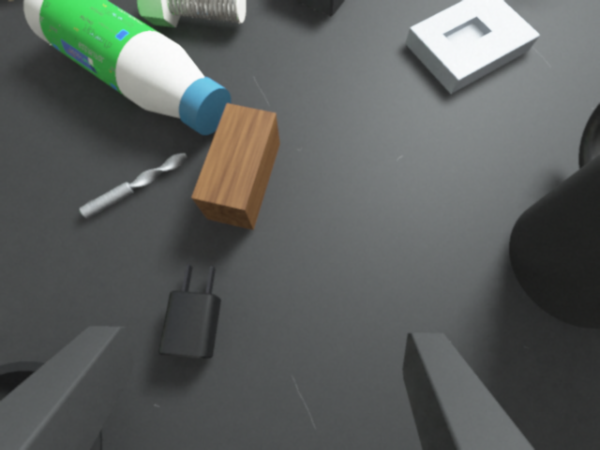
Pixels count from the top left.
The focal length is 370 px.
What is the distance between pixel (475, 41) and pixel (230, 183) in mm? 186 mm
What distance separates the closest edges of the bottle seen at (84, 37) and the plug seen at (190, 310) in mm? 77 mm
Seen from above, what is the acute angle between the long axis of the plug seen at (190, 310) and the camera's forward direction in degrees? 8 deg
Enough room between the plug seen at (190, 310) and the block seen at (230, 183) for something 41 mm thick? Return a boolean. False
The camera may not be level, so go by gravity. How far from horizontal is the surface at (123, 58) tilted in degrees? 30 deg
